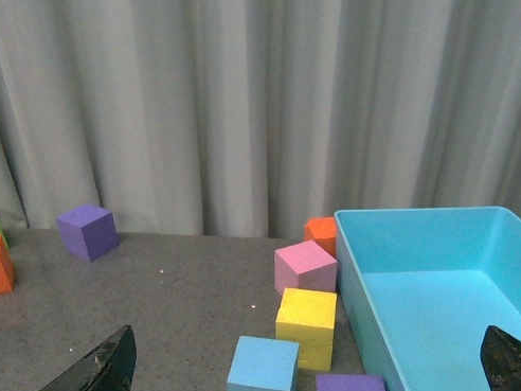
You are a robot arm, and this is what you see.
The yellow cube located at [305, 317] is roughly 58 mm across.
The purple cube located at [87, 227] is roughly 82 mm across.
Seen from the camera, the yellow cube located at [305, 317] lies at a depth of 443 mm.
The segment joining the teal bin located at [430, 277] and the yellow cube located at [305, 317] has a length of 257 mm.
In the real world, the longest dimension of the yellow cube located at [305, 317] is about 83 mm.
